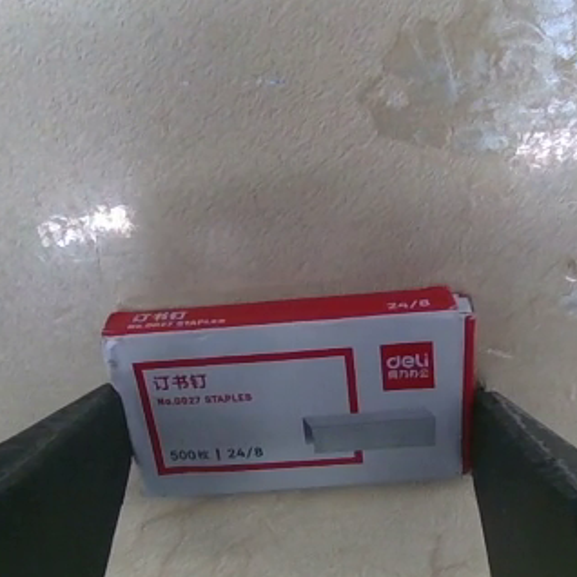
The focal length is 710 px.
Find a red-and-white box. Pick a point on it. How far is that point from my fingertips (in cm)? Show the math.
Where the fingertips would meet: at (300, 405), depth ≈ 14.8 cm
Red-and-white box: at (338, 391), depth ≈ 13.7 cm
Forward = object depth - fingertip depth = 13.7 - 14.8 = -1.1 cm
Right of the fingertips ≈ 0.8 cm
Down from the fingertips ≈ -0.5 cm
Straight-line distance = √(forward² + right² + down²) = √((-1.1)² + 0.8² + (-0.5)²) = 1.4 cm
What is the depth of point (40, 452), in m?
0.10
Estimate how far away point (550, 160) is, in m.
0.13
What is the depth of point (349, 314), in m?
0.13
